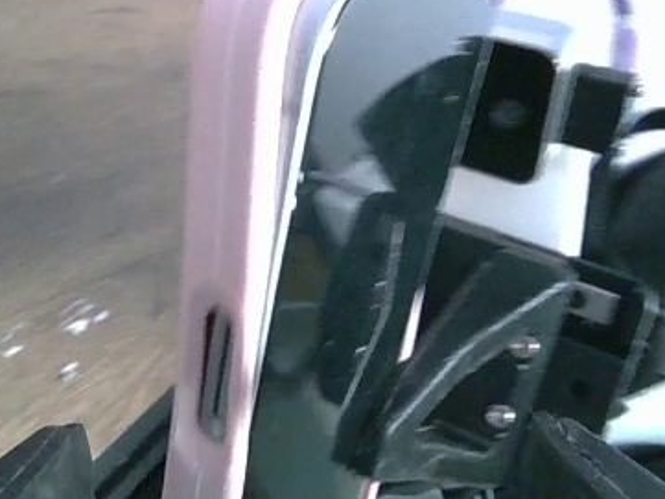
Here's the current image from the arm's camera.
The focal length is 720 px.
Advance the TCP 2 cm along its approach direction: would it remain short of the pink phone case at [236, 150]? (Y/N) N.
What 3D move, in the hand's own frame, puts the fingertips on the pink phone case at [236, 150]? 0.9 cm left / 4.0 cm up / 1.0 cm forward.
